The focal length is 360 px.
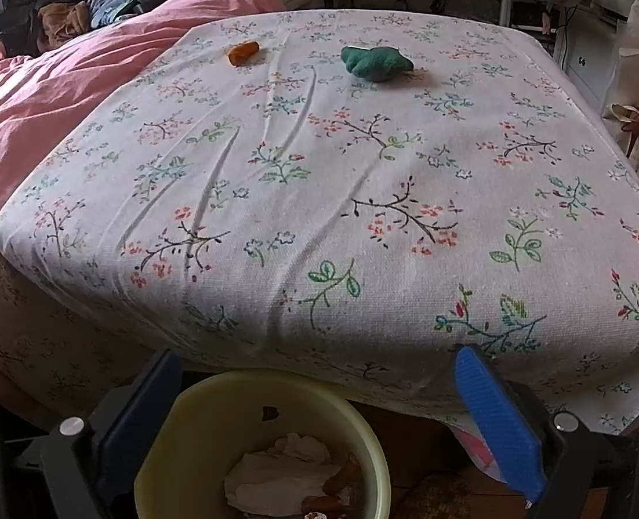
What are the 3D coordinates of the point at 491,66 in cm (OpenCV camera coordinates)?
(17.3, -19.3, 28.9)

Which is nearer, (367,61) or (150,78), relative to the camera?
(367,61)

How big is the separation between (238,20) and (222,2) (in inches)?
6.03

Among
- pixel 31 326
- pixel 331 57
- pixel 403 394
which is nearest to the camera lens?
pixel 403 394

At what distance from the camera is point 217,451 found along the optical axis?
0.364 meters

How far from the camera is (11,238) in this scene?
0.195 metres

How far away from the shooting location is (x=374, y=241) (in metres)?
0.154

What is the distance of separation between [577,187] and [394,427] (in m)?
0.400

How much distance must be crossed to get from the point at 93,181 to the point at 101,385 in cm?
25.1

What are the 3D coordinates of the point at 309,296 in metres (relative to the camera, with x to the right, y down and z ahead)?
(-0.004, 0.015, 0.143)

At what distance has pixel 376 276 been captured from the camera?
14.1 cm

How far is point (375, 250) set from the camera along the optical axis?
0.150m

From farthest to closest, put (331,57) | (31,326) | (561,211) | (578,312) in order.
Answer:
(331,57), (31,326), (561,211), (578,312)

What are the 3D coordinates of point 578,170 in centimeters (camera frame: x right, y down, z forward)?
(16.1, -5.4, 17.3)

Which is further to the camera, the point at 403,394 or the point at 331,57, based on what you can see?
the point at 331,57

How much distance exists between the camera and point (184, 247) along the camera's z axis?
0.163 metres

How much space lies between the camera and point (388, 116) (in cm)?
23.0

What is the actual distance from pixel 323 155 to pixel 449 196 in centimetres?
7.8

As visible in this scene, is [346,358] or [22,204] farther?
[22,204]

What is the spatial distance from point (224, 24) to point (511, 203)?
0.495 metres

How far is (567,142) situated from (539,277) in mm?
133

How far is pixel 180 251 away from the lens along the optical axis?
16.1cm

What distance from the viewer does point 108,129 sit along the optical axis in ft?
0.895
